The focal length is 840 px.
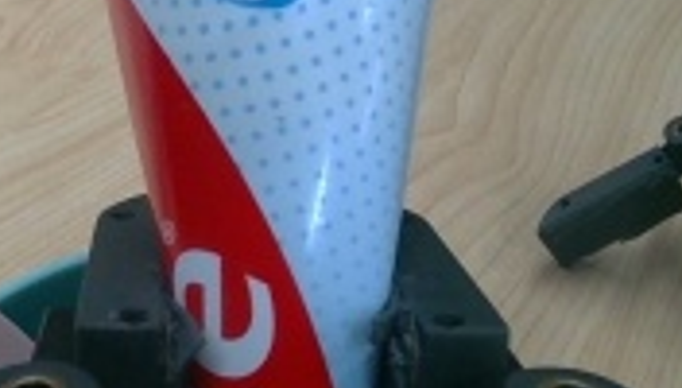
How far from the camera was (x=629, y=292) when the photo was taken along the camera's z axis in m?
0.274

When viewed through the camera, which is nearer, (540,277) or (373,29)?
(373,29)

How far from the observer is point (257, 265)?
0.082 meters

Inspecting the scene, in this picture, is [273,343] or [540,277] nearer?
[273,343]

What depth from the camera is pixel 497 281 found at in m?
0.265

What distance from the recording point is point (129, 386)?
7.8cm

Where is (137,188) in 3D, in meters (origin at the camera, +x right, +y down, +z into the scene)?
(-0.064, -0.002, 0.260)

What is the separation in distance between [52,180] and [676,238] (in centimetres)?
20.4

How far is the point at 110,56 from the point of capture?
302 millimetres

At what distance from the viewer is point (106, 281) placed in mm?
86

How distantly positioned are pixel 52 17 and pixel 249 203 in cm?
26.0

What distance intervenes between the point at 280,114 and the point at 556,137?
0.260m

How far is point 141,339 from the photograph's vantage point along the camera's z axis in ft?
0.255

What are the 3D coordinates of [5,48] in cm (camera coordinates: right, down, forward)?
(-12.1, -5.3, 29.3)

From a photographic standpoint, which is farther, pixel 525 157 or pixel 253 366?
pixel 525 157

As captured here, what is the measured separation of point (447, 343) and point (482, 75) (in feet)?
0.903

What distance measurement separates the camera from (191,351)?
84 millimetres

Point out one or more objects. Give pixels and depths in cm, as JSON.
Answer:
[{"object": "toothpaste tube", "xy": [261, 203], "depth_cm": 8.1}]
